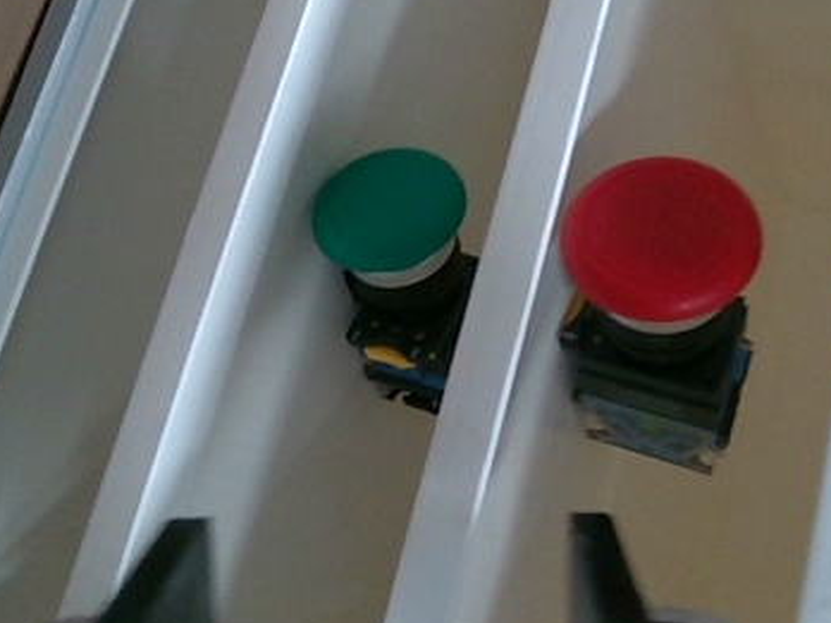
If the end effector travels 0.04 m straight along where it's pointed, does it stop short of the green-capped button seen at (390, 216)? Yes.
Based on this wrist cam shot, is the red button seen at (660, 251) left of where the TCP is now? No.
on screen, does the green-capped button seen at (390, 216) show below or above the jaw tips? Above.
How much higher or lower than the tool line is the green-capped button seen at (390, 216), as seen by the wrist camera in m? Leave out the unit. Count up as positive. +0.054
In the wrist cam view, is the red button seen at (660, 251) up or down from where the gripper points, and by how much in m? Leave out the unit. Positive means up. +0.052
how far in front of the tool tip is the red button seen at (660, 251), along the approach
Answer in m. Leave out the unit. 0.019
